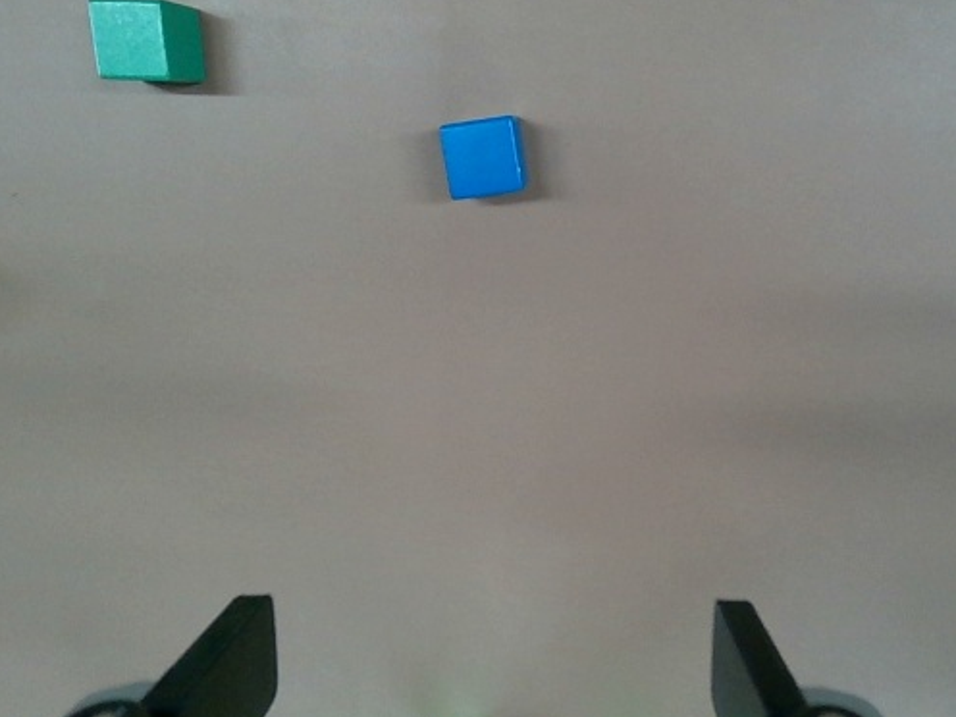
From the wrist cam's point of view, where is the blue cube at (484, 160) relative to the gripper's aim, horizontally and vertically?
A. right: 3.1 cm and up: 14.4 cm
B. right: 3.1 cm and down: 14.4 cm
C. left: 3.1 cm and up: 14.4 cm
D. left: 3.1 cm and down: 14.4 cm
C.

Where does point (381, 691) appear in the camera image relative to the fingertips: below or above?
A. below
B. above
A.

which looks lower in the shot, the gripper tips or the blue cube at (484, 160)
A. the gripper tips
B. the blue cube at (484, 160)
A.

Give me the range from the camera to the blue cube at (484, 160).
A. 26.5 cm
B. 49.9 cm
B.

